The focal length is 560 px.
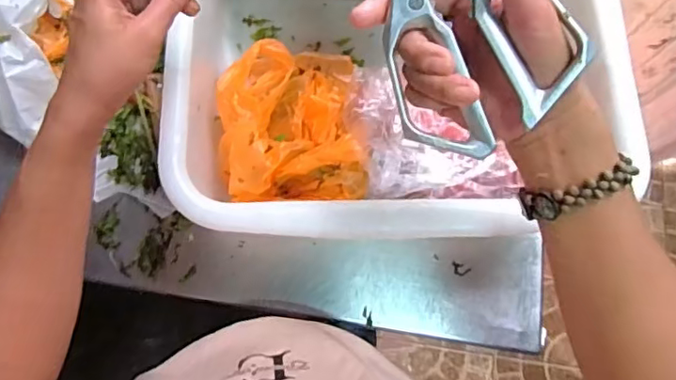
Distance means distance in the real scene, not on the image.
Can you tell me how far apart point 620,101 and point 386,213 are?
0.205 metres

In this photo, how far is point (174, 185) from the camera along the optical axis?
15.81 inches

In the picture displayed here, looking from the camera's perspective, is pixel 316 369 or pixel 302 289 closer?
pixel 316 369

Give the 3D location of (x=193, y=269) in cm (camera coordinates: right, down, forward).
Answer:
(-13.5, 7.2, 51.8)

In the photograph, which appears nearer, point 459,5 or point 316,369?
point 459,5

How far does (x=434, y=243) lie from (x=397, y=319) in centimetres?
7.7

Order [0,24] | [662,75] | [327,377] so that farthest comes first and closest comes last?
[662,75] > [0,24] > [327,377]

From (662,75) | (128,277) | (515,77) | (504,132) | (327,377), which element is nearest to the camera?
(515,77)

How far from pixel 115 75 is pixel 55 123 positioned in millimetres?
45

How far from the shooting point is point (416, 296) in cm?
53.3

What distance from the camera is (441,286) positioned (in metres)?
0.537

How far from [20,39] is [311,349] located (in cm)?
35.3

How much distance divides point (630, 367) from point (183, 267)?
0.354m

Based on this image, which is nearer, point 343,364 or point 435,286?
point 343,364

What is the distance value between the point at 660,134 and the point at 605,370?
0.771m

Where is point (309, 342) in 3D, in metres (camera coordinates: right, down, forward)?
(-0.023, 0.113, 0.435)

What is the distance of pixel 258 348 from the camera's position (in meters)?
0.439

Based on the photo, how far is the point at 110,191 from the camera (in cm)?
52.1

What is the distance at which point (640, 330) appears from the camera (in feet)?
1.079

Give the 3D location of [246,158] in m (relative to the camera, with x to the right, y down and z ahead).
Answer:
(-0.075, -0.026, 0.451)

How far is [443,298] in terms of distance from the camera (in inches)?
21.11

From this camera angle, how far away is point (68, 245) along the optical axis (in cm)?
34.8

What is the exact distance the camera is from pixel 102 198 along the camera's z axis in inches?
20.45
